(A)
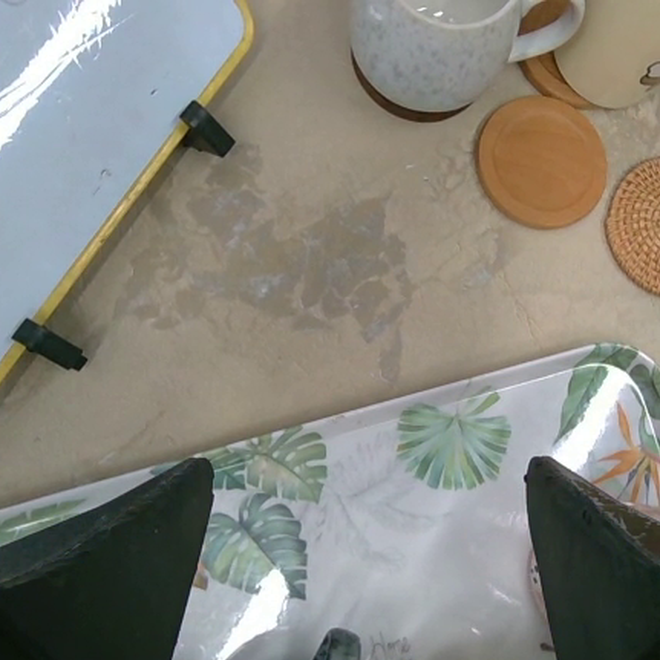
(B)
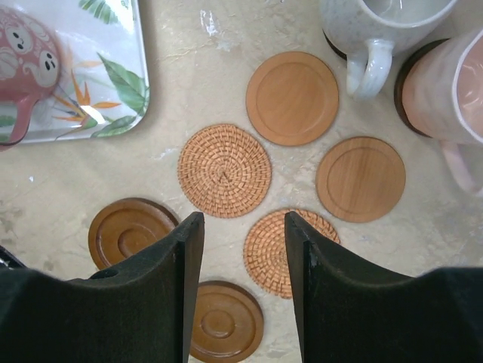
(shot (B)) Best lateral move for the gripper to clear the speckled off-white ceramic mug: left.
